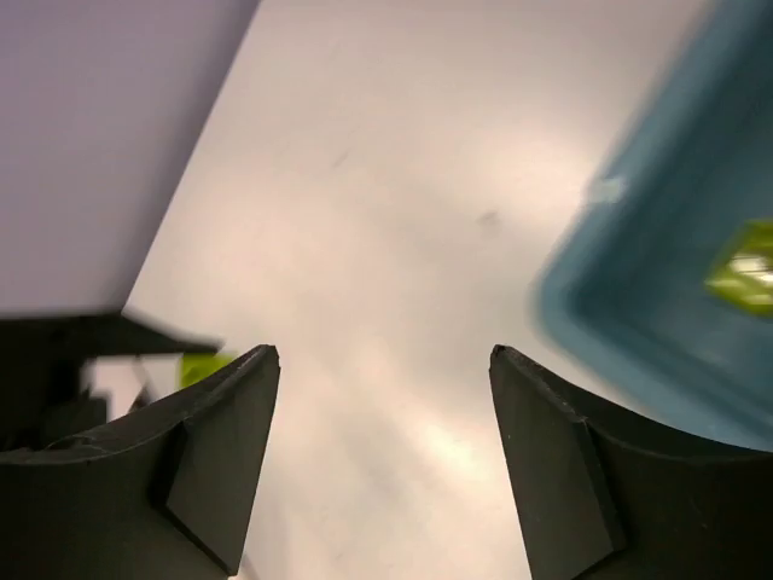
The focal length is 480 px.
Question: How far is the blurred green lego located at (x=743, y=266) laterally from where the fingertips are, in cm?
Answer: Right: 20.3 cm

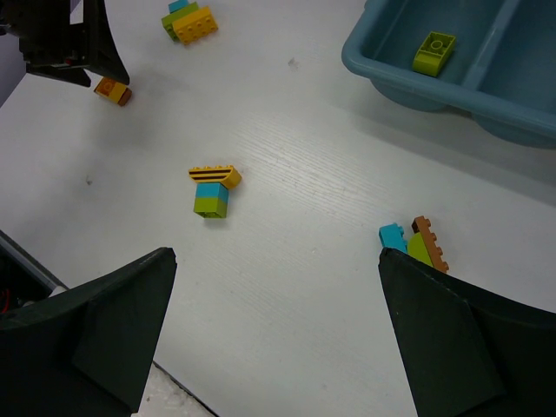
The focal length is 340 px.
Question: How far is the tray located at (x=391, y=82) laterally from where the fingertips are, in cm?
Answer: Right: 11.7 cm

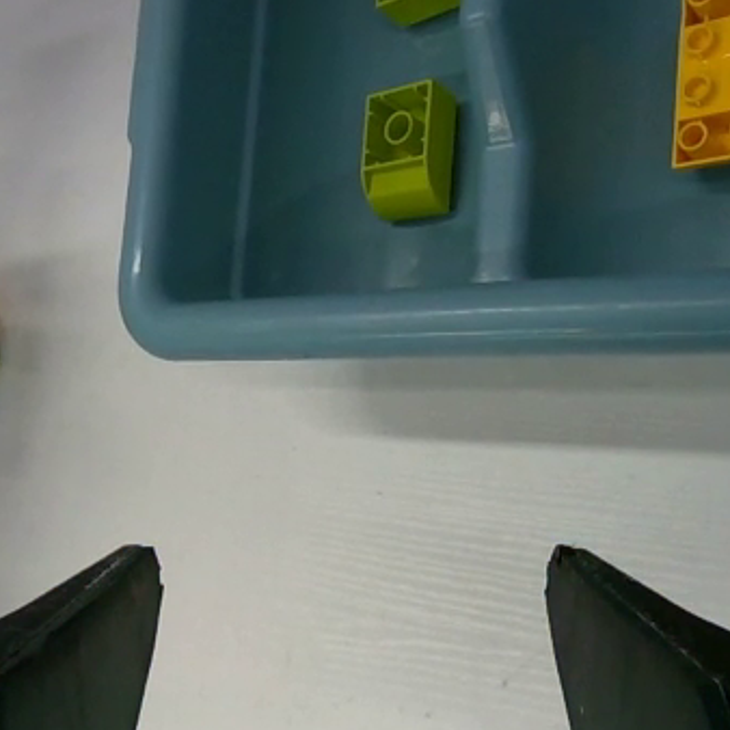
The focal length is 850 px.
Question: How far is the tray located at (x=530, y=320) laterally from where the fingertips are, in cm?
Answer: Right: 4.7 cm

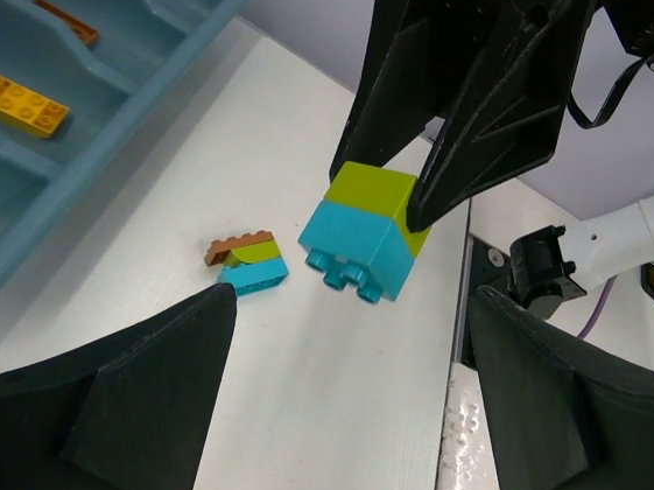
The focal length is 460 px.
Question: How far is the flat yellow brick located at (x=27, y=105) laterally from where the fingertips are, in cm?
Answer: Left: 29.5 cm

